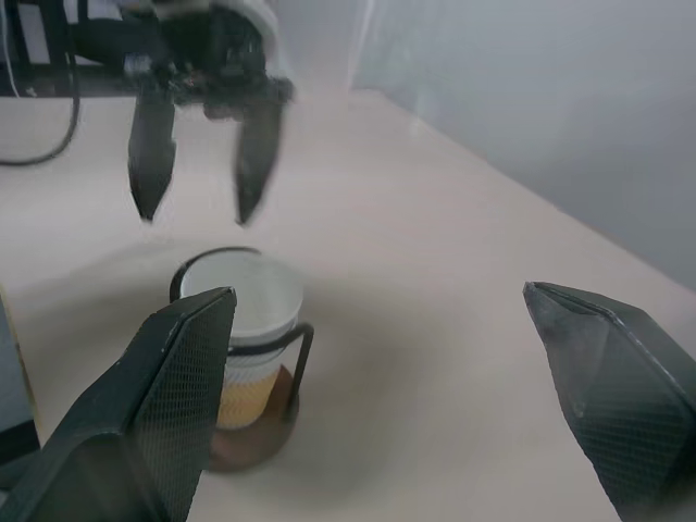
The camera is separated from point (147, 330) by 3 in.
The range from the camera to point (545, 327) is 4 in.
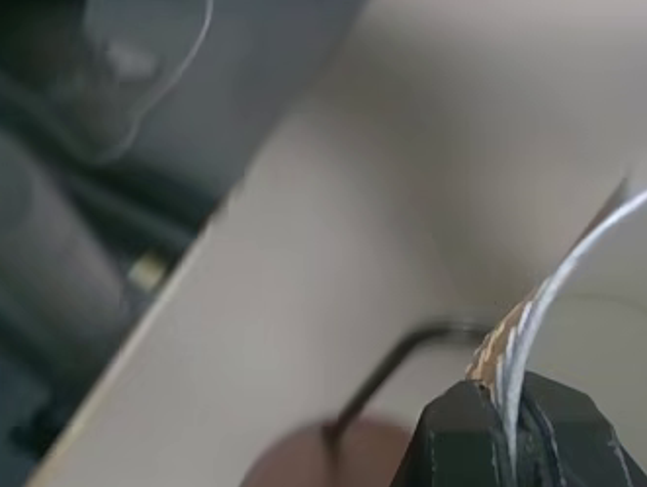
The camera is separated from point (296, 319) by 13 in.
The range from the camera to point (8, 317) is 18 in.
